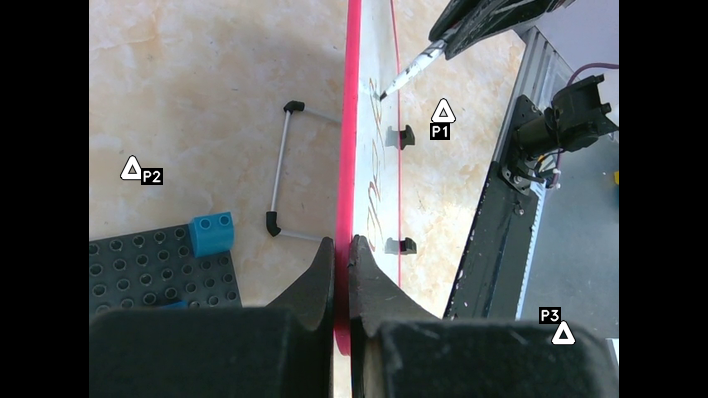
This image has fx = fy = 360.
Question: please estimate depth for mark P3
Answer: 1.4 in

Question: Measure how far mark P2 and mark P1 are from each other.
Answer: 16.7 in

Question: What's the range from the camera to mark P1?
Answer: 21.7 in

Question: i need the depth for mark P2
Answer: 12.3 in

